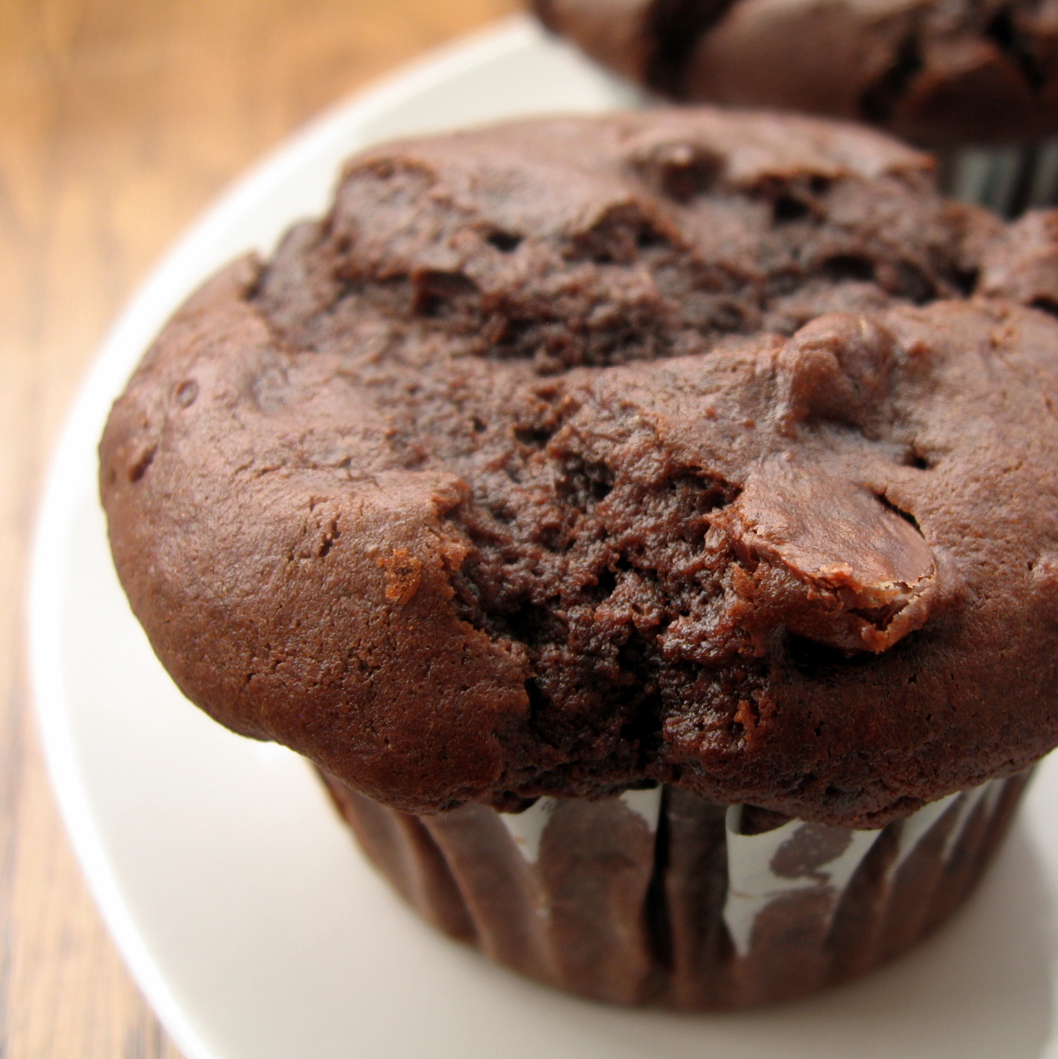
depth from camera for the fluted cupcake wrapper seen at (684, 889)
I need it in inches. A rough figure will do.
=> 7
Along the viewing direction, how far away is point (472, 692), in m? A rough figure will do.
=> 0.15
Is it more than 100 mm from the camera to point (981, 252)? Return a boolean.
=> true
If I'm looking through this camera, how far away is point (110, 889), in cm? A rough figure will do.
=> 18
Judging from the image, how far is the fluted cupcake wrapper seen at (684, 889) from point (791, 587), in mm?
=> 38
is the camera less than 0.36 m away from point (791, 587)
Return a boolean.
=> true
